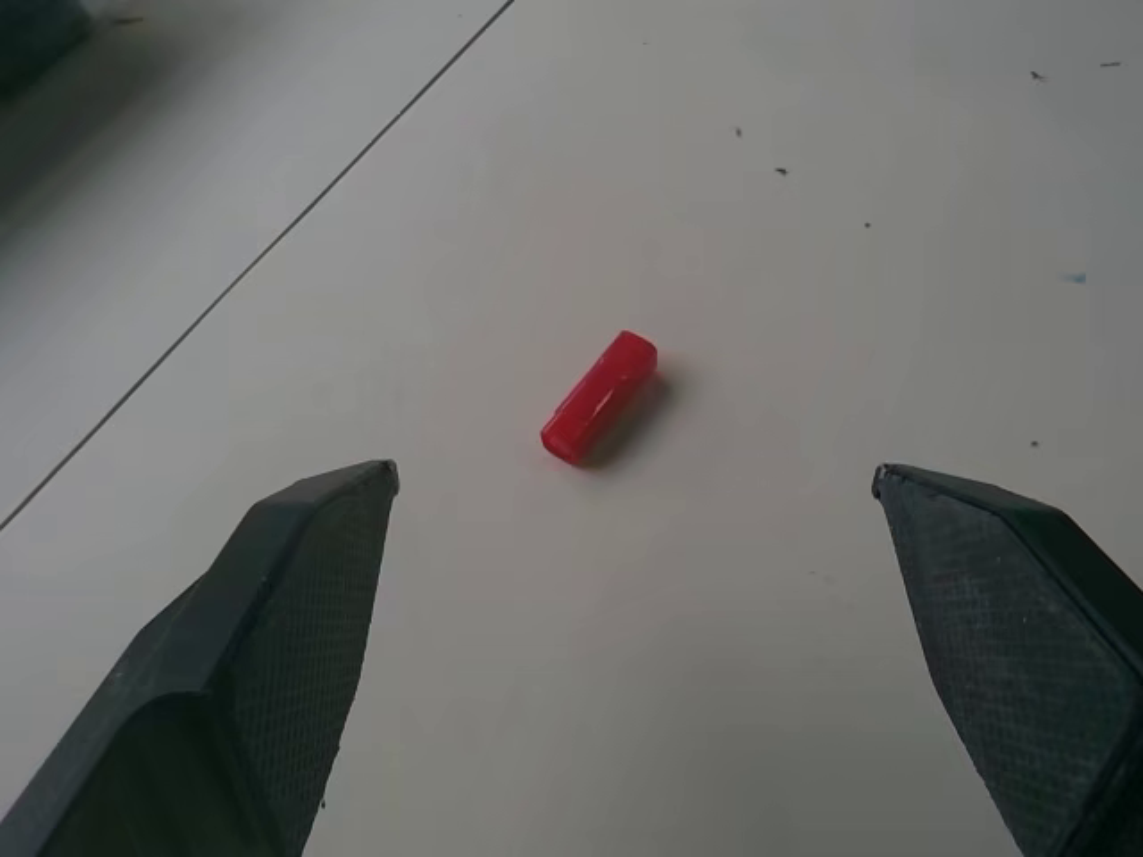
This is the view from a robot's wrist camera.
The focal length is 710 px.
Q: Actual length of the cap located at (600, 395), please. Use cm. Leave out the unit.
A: 3.3
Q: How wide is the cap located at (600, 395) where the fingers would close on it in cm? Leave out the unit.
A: 1.1
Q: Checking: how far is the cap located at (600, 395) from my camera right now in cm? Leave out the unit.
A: 15.3
